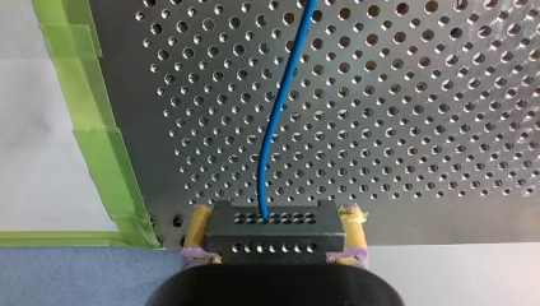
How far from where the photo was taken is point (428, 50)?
287 millimetres

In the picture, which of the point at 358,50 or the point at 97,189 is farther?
the point at 97,189

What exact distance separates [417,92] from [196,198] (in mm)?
224

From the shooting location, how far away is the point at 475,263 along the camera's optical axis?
0.413 meters

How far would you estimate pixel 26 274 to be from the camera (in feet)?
1.529

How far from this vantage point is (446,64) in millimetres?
292

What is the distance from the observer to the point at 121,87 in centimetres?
31.8

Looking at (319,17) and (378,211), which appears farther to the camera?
(378,211)

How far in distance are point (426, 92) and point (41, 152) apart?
34.5 cm

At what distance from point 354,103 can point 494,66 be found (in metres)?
0.106

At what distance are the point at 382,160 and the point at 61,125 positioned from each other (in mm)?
288

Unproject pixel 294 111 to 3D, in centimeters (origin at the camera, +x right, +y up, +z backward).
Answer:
(2.0, 4.4, -32.2)

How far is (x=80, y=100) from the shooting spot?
32.7 centimetres

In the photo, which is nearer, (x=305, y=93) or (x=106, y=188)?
(x=305, y=93)

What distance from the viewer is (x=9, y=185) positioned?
0.381 metres

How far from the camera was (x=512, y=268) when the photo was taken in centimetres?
41.3

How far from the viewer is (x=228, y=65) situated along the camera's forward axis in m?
0.305

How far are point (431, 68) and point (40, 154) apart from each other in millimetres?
351

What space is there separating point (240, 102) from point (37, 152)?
20.0cm

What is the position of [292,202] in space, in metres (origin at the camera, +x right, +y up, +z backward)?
(0.020, -0.038, -0.378)

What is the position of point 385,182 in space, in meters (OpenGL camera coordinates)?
(0.106, -0.018, -0.358)
